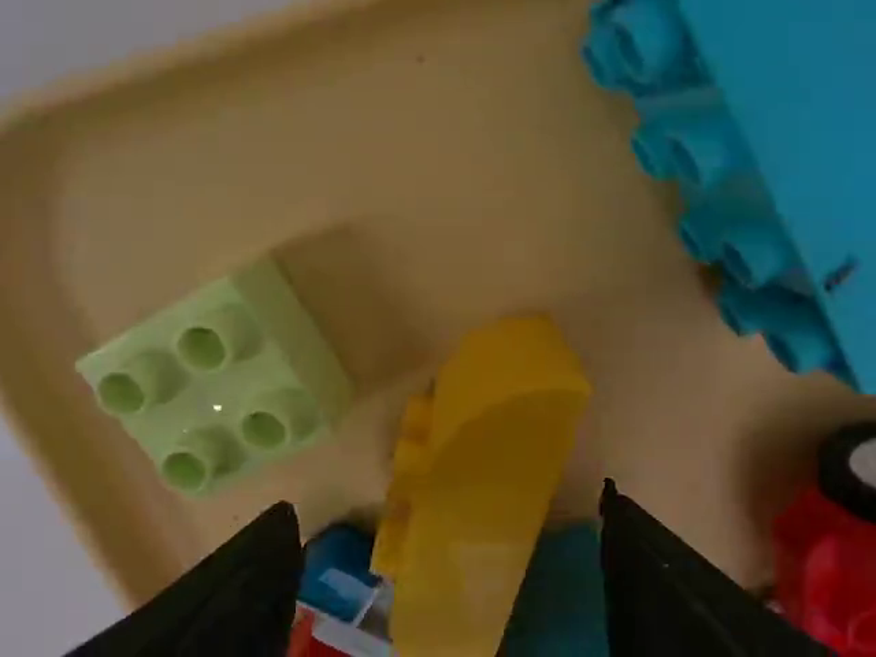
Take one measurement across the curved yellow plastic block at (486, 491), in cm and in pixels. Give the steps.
Real span ≈ 2.7 cm
Opposite edges: (394, 456), (547, 514)
Span in pixels = √((547 - 394)² + (514 - 456)²) = 164 px
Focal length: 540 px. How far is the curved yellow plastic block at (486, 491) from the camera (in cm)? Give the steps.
Distance = focal length · real span / span in pixels = 540 · 2.7 / 164 = 8.9 cm
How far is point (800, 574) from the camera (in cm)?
9.6
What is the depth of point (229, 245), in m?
0.099
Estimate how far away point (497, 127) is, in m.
0.092
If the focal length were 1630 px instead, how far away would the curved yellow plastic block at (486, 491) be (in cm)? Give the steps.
Distance = focal length · real span / span in pixels = 1630 · 2.7 / 164 = 26.8 cm
